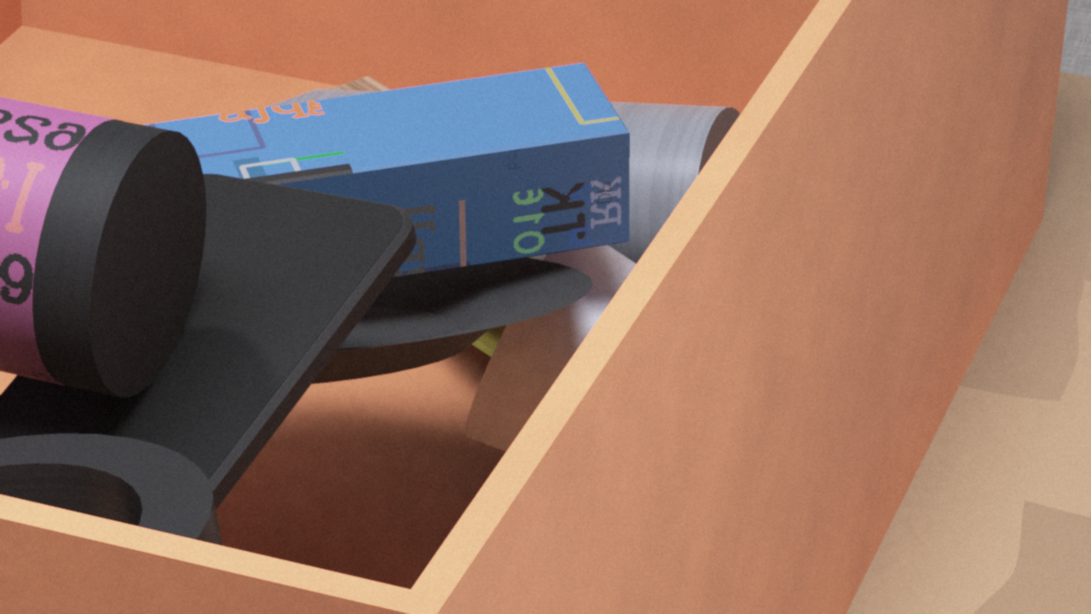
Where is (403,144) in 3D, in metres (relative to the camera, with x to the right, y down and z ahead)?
(-0.039, -0.045, 0.980)

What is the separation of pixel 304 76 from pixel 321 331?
0.443 m

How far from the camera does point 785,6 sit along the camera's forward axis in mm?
1233

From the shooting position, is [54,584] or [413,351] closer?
[54,584]

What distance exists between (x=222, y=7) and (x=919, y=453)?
0.353 metres

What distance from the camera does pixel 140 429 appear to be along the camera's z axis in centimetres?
86.8

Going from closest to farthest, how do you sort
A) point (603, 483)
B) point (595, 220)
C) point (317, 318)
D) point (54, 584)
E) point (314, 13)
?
point (54, 584)
point (603, 483)
point (317, 318)
point (595, 220)
point (314, 13)

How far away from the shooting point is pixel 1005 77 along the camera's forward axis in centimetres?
111.3

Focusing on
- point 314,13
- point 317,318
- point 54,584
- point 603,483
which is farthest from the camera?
point 314,13

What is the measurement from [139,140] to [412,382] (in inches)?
11.62

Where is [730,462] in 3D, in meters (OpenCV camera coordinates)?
(0.044, 0.037, 0.849)

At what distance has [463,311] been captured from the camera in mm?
998

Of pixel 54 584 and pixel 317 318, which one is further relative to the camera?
pixel 317 318

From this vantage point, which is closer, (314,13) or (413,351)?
(413,351)

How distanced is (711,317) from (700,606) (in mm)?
83

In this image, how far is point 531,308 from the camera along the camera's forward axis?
0.958 metres

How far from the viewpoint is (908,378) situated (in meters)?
1.054

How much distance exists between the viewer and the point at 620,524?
2.492 ft

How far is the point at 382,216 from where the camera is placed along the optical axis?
2.988 feet

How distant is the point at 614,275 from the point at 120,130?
21.9 centimetres

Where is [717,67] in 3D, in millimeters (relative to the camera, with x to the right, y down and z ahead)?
(60, -84, 1253)

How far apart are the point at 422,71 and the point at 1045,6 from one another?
0.248 metres

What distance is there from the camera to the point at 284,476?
108.1cm
